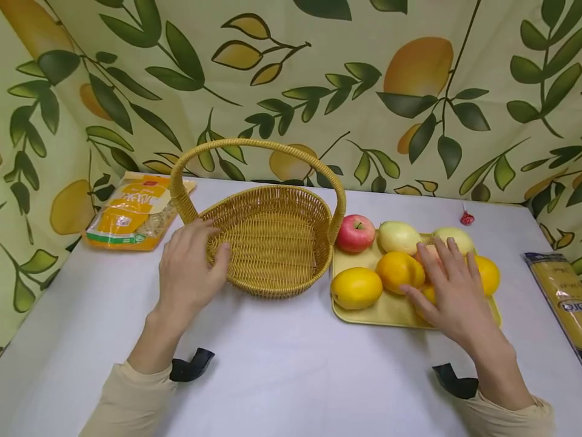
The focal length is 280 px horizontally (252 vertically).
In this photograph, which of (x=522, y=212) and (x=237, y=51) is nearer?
(x=237, y=51)

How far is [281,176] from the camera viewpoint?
0.682 metres

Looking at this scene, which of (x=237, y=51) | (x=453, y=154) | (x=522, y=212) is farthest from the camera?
(x=522, y=212)

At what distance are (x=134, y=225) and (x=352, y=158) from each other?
0.471m

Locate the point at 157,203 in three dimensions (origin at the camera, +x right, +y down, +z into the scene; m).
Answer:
(-0.271, -0.033, 0.590)

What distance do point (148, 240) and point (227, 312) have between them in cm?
21.9

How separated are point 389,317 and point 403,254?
0.418ft

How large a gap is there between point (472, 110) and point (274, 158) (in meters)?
0.403

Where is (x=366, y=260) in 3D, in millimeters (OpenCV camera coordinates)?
(152, 93, 552)

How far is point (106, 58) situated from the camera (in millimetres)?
477

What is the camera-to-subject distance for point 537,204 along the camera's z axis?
0.664 m

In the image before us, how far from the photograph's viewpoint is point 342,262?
22.09 inches

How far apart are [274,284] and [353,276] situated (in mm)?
145

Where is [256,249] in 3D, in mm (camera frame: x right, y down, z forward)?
(-68, 68, 572)

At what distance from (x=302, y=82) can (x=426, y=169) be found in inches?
13.58

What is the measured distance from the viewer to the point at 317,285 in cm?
52.6

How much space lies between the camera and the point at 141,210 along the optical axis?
0.583 m

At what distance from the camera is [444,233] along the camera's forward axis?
1.735 feet

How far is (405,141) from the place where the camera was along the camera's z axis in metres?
0.554

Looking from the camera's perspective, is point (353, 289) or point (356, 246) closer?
point (353, 289)

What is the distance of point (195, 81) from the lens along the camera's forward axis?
489 mm

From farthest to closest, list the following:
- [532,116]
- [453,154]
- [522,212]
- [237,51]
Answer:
[522,212] → [453,154] → [532,116] → [237,51]

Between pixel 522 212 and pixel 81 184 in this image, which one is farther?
pixel 522 212
